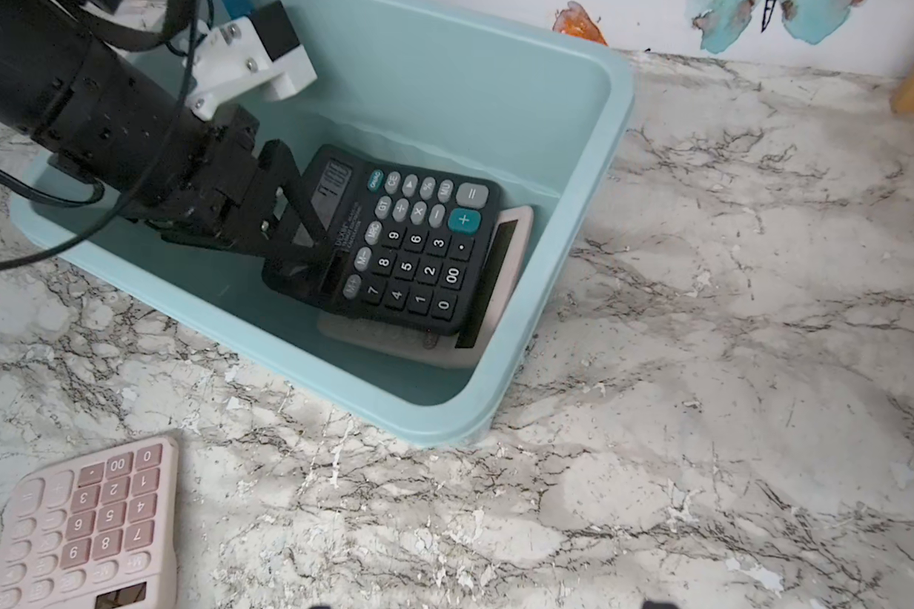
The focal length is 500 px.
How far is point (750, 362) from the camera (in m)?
0.338
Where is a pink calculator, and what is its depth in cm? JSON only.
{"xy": [84, 569], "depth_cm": 31.2}
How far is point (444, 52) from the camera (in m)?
0.297
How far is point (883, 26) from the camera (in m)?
0.383
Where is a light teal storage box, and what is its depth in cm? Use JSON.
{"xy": [445, 87], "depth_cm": 31.9}
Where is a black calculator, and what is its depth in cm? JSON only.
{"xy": [411, 220], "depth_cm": 34.3}
